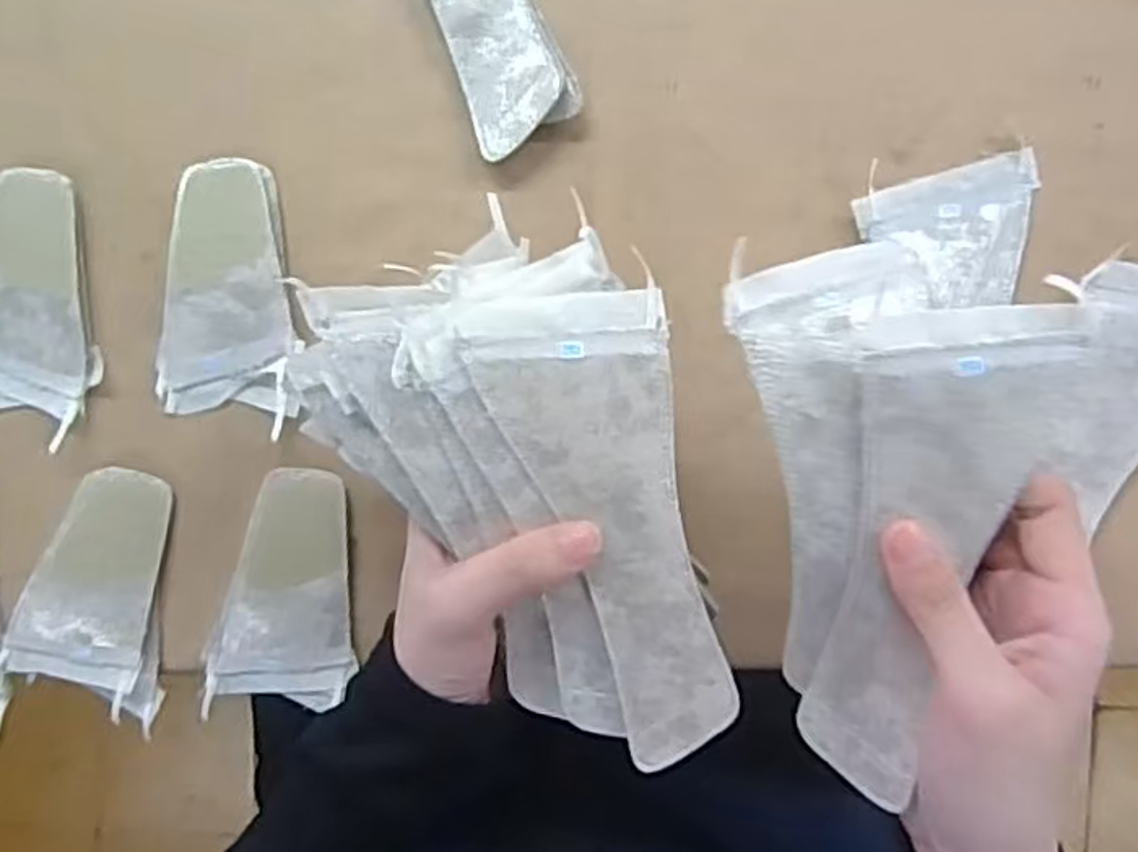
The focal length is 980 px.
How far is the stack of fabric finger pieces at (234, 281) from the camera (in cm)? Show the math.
Endpoints: (220, 157), (220, 407)
True span ≈ 10.1 cm
Span in the image = 407 − 157 = 250 px
Depth = focal length × true span ÷ span in the image = 980 × 10.1 ÷ 250 = 39.6 cm
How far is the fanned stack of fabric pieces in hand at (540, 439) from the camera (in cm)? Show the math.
Endpoints: (489, 193), (727, 728)
True span ≈ 19.2 cm
Span in the image = √((727 − 489)² + (728 − 193)²) = 586 px
Depth = focal length × true span ÷ span in the image = 980 × 19.2 ÷ 586 = 32.1 cm
